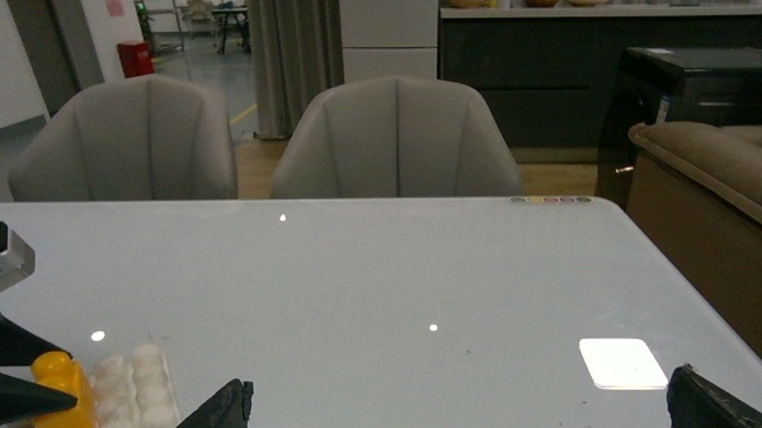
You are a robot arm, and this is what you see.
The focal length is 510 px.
[request] how much do we shift the wrist sideways to center the fingers on the block @ x=81, y=414
[reply] Roughly 25.5 cm to the left for the block @ x=81, y=414.
[request] Need the vertical delta between the gripper's pointing axis and the block @ x=81, y=414 in end-effector coordinates.
[reply] That's 22.4 cm down, gripper frame.
[request] What's the forward offset of the block @ x=81, y=414 from the fingertips along the tool axis?
[reply] Close to 20.7 cm.
